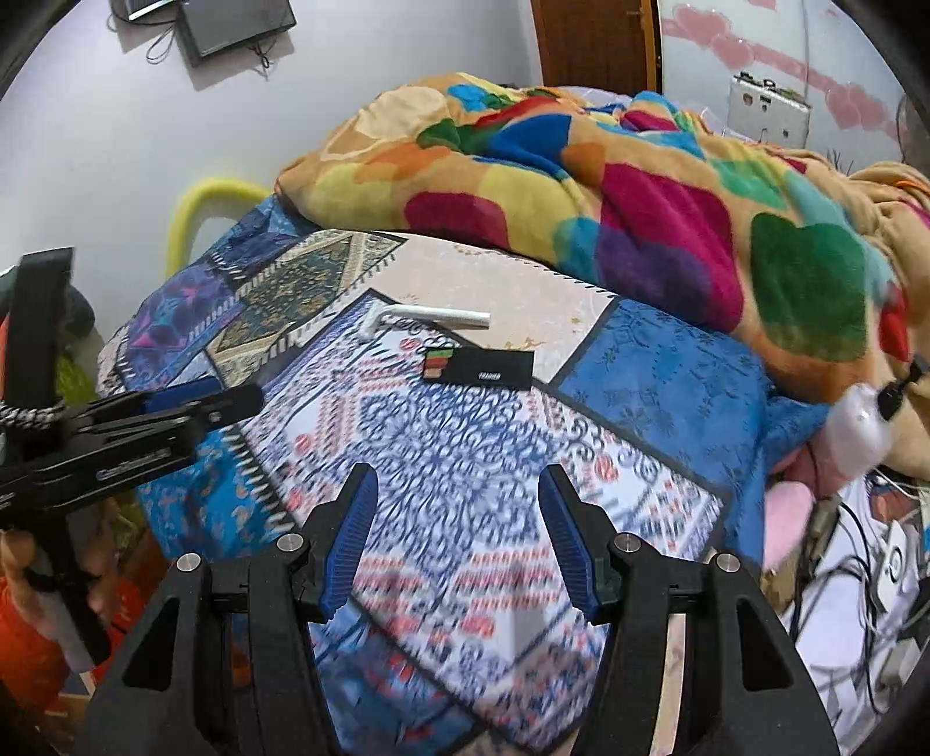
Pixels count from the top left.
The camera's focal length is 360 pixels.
1. What does the small dark card measure across in mm? A rough figure will do.
about 26 millimetres
2. What's your best estimate of how long the small dark card is in mm? A rough figure will do.
about 73 millimetres
3. What's the depth to the small dark card in mm? A rough figure will do.
about 236 millimetres
4. How far away does the patterned bed sheet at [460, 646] sit from the point where this was shot in mm? A rough figure will do.
about 144 millimetres
5. distance the small dark card at [463, 366] and the patterned bed sheet at [460, 646]
[mm] A rough figure will do.
about 170 millimetres
